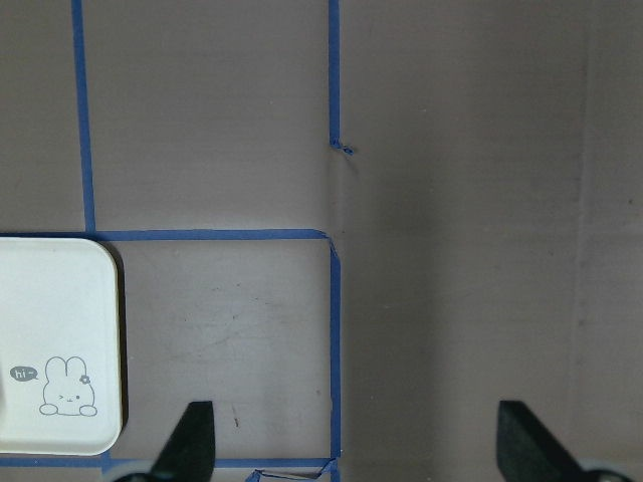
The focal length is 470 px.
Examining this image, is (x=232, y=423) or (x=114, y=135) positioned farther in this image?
(x=232, y=423)

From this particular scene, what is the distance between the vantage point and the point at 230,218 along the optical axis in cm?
45.7

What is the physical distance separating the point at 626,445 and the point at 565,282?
188mm

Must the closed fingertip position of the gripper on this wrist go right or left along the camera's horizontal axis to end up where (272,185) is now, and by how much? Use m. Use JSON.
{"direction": "left", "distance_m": 0.062}

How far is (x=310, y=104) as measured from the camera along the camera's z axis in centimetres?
44.3

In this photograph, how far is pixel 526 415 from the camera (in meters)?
0.135

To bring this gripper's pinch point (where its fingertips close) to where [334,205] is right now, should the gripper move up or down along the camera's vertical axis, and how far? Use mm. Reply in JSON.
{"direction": "up", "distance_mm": 94}

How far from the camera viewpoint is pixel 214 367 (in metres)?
0.474

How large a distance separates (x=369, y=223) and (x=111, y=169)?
25.6 cm

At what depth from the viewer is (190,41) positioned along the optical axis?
0.438 m

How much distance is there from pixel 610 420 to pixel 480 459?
0.139 metres

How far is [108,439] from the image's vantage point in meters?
0.482

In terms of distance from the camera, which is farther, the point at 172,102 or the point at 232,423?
the point at 232,423

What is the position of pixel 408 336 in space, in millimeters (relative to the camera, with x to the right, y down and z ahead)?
(85, 95, 469)

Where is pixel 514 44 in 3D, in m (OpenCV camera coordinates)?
(0.179, -0.186, 0.436)

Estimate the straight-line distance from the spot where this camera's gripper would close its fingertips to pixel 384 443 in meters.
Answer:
0.359

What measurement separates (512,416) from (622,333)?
1.362 feet

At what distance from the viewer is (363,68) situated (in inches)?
17.29

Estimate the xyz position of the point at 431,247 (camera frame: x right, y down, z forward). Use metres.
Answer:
(0.106, 0.004, 0.458)

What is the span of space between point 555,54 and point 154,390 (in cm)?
51.2

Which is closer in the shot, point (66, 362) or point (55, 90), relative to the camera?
point (55, 90)

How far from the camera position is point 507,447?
139 millimetres

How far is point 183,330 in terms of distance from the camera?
0.470 metres

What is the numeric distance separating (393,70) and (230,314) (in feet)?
0.934

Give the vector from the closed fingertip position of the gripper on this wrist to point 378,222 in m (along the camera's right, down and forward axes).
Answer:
(0.041, -0.078, 0.296)
